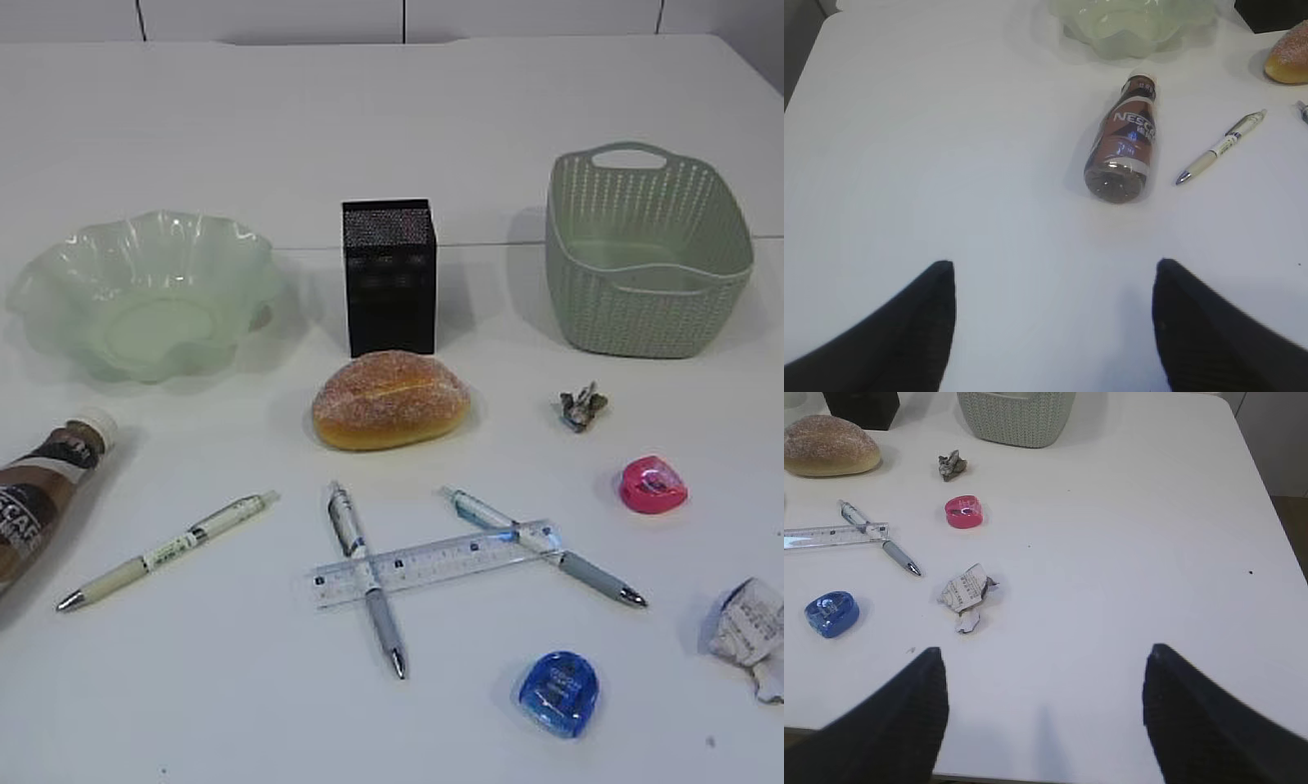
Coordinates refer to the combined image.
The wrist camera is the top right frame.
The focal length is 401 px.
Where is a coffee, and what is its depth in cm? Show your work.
Location: (1122, 139)
Opposite edges: (1098, 130), (1153, 148)
Apparent size = √((1153 - 1098)² + (148 - 130)²) = 58 px
Real size ≈ 5.4 cm
Distance = focal length · real size / apparent size = 401 · 5.4 / 58 = 37.3 cm
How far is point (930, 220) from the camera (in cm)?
39.9
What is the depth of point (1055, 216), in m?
0.392
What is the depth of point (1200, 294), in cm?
9.6
